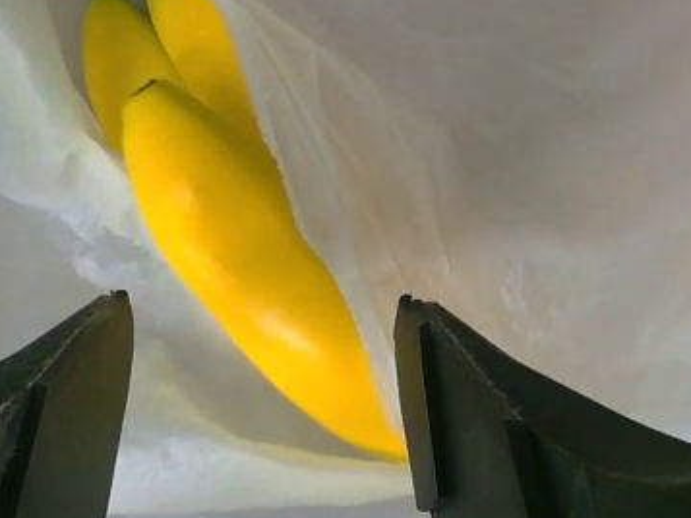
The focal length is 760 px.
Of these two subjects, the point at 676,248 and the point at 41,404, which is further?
the point at 676,248

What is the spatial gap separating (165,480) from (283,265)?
6.8 cm

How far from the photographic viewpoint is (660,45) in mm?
193

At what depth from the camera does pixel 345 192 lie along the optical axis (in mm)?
149

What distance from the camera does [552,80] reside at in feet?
0.594

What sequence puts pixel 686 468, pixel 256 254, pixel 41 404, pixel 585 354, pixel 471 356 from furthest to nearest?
pixel 585 354 → pixel 256 254 → pixel 471 356 → pixel 41 404 → pixel 686 468

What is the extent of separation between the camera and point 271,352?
0.176m

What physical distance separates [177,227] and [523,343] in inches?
3.59

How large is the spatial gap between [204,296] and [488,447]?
96 mm

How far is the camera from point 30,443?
88mm

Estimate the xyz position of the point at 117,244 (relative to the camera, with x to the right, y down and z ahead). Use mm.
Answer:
(-63, -4, 205)

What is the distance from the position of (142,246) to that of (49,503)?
0.117 meters

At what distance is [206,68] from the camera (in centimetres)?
18.4

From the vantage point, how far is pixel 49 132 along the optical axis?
7.28 inches

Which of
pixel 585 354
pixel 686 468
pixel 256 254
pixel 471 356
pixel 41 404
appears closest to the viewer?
pixel 686 468

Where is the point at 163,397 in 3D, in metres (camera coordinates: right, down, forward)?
(-0.047, 0.036, 0.195)

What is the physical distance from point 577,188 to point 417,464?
85 millimetres

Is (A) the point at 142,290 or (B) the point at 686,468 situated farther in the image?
(A) the point at 142,290

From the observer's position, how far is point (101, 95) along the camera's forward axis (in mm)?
187

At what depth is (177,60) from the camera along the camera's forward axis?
188 millimetres

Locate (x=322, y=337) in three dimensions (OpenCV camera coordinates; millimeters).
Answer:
(-6, 18, 173)

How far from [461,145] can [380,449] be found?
0.079 m

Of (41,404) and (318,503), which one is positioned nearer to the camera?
(41,404)
